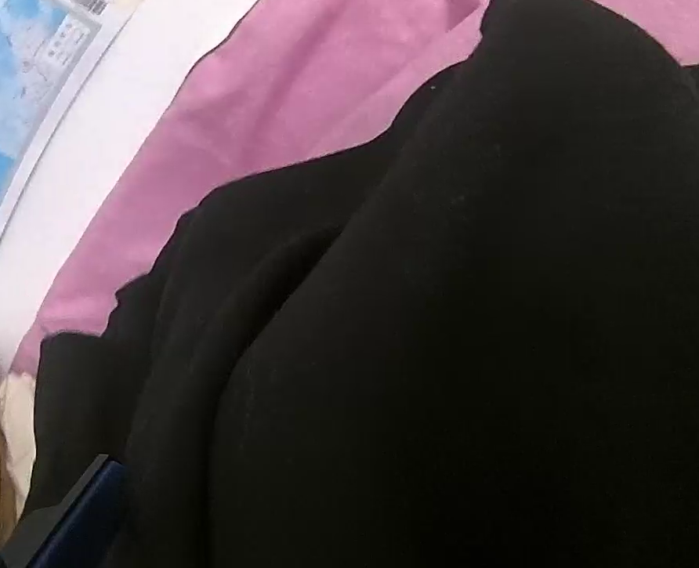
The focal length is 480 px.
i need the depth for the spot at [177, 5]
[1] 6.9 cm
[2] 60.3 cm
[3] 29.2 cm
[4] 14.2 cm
3
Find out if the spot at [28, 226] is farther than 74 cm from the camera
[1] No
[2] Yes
1
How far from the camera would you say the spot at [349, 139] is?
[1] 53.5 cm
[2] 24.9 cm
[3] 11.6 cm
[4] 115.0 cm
2
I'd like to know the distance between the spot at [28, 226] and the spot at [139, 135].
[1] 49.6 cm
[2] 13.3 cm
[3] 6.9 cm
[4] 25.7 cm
2
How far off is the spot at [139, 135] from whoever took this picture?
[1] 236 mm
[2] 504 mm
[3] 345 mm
3
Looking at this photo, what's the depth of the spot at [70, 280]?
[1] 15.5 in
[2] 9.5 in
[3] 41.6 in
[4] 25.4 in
1
